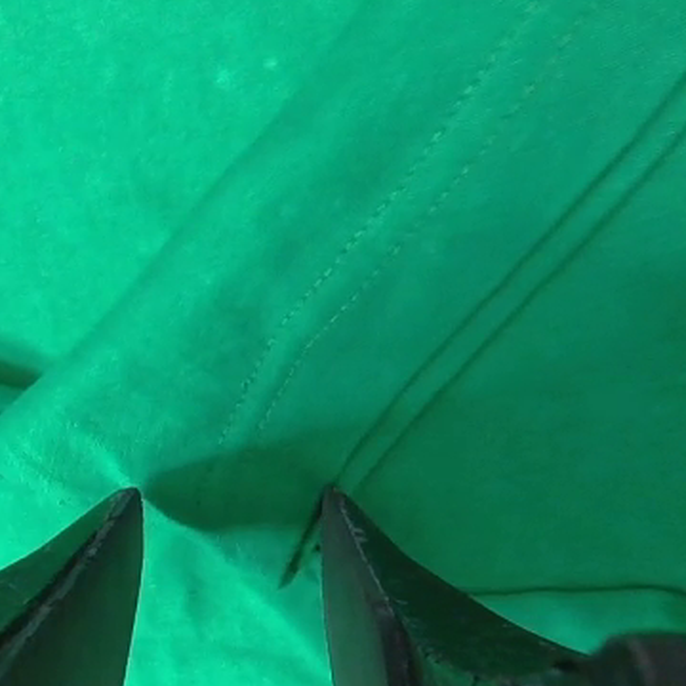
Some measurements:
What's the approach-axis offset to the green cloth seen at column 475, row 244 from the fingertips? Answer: 2.1 centimeters
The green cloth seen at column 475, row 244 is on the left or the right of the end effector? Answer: right
